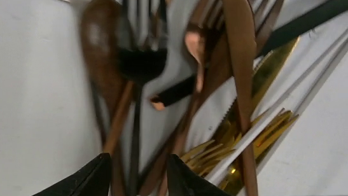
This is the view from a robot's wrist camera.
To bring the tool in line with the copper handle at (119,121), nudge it left.
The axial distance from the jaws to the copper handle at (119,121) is 29 millimetres.
